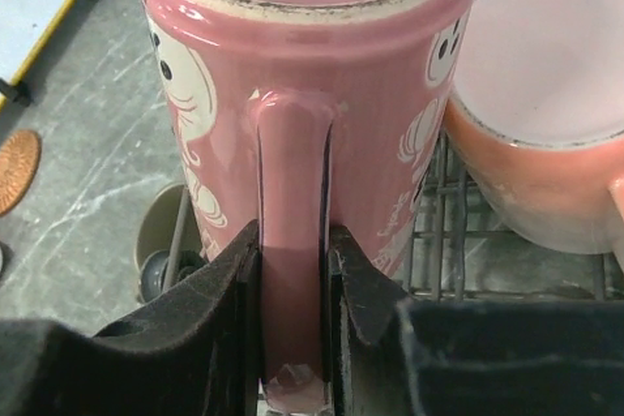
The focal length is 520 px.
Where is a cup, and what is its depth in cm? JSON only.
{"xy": [307, 31], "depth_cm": 10.2}
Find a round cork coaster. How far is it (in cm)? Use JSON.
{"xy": [15, 164], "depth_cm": 54.1}
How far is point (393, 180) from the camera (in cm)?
13.4
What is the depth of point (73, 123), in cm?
51.4
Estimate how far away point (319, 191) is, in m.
0.116
